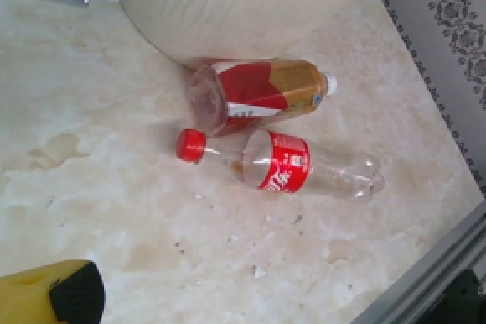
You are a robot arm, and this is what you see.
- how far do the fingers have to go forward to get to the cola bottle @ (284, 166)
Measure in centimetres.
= 27.4
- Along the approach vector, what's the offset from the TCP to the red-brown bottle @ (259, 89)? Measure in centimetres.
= 31.5
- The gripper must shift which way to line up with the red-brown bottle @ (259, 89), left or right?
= left
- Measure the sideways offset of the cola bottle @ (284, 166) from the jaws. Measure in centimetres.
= 1.6 left
